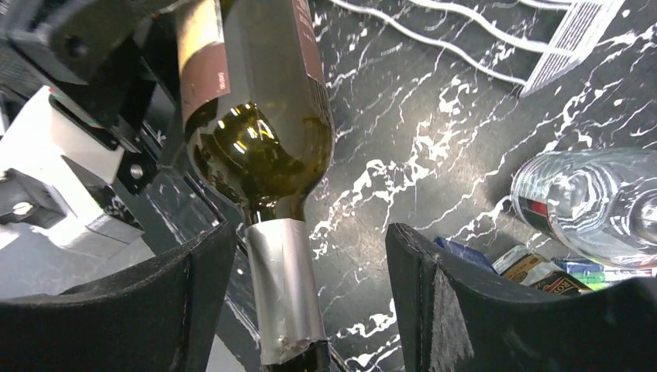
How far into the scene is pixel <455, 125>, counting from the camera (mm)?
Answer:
394
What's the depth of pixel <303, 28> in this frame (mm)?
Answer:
165
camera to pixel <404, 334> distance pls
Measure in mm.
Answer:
121
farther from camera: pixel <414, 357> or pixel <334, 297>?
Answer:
pixel <334, 297>
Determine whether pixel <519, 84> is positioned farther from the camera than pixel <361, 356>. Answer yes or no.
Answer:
no
